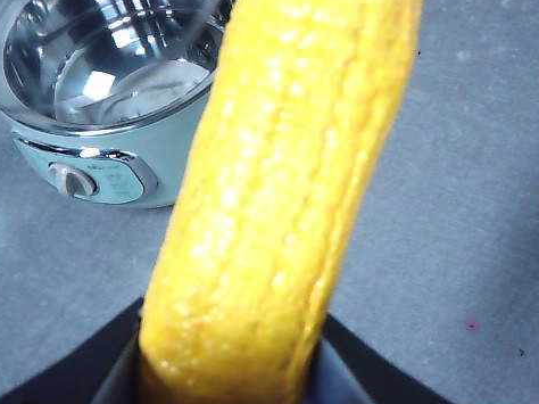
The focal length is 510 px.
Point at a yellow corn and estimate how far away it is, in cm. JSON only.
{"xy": [295, 167], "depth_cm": 9.5}
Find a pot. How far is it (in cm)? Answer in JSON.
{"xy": [165, 173], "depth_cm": 41.4}
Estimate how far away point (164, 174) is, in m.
0.41
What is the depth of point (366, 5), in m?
0.10
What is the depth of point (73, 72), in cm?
51.6
